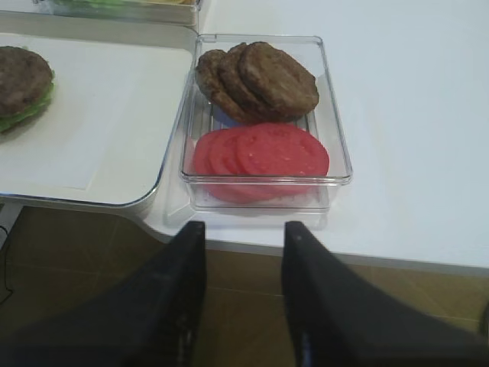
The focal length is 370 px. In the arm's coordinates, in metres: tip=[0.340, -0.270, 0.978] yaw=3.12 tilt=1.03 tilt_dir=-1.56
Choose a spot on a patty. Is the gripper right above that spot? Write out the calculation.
Patty: pixel (26, 74)
Spot straight below the gripper: (254, 355)
Gap right in the image: about -0.212 m
Gap up in the image: about 0.234 m
Image right, in the arm's axes = (cos(yaw), sin(yaw)) = (cos(3.12), sin(3.12)) = (-1.000, 0.022)
Image up, in the arm's axes = (-sin(yaw), cos(yaw)) = (-0.022, -1.000)
Move = gap right * image right + gap up * image up = -0.212 * (-1.000, 0.022) + 0.234 * (-0.022, -1.000) = (0.207, -0.239) m
Target = tip + move = (0.340, -0.270) + (0.207, -0.239) = (0.547, -0.509) m
Distance to move = sqrt(0.207^2 + (-0.239)^2) = 0.316 m
Lined up (within 0.02 m)? 0.316 >= 0.02, so no
